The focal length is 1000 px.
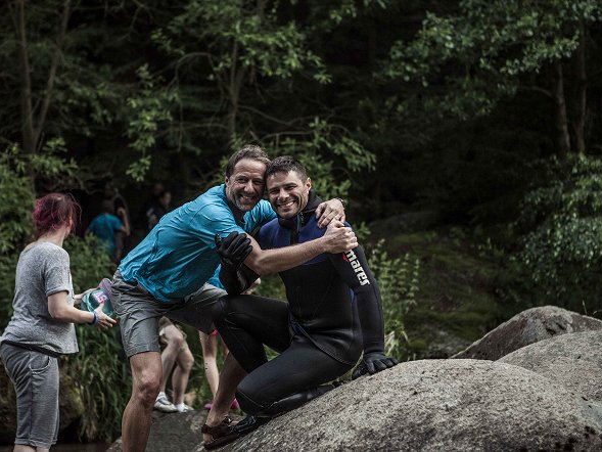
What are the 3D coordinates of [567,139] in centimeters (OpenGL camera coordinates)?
(371, 120, -1396)

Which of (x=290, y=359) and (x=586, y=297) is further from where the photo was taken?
(x=586, y=297)

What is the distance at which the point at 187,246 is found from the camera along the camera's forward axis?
214 inches

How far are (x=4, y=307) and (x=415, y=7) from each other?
8.35 meters

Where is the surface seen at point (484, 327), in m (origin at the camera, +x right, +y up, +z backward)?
(2.19, -1.21, -11.93)

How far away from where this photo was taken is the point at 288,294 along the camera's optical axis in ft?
17.1

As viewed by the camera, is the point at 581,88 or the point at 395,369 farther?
the point at 581,88

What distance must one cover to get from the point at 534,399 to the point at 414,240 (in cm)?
1043

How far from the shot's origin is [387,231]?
1596cm

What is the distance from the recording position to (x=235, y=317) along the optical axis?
5.27m

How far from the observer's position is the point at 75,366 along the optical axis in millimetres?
9545

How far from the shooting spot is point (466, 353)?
795 centimetres

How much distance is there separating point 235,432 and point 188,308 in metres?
0.80

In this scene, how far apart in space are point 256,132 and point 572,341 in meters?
10.1

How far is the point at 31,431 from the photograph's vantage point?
5.47 meters

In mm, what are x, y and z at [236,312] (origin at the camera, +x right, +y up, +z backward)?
(-339, -454, -5266)

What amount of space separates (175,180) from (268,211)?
12.2 meters

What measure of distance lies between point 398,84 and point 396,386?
13.0 meters

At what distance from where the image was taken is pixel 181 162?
56.3 feet

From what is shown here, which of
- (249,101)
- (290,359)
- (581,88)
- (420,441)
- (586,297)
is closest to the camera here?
(420,441)

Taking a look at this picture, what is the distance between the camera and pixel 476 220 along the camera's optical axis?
15.0 m

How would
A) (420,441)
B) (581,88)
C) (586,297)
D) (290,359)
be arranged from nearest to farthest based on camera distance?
(420,441)
(290,359)
(586,297)
(581,88)

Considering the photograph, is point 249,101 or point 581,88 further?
point 249,101
